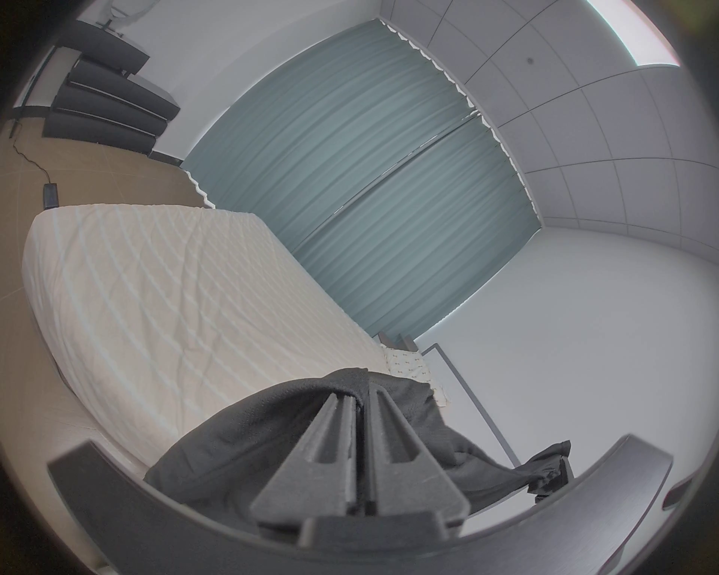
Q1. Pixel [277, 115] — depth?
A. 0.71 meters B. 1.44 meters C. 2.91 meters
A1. B

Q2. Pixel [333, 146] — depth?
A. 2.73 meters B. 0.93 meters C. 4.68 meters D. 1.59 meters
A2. D

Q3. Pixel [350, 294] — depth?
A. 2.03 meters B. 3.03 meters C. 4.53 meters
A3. A

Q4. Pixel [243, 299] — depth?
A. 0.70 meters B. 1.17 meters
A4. A

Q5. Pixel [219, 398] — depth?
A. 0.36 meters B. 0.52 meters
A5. A

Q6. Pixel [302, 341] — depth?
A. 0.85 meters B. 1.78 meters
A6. A

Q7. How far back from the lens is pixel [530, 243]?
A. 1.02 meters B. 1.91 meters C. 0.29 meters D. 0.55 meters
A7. B

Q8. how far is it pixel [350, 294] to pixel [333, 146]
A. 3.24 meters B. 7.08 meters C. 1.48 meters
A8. C

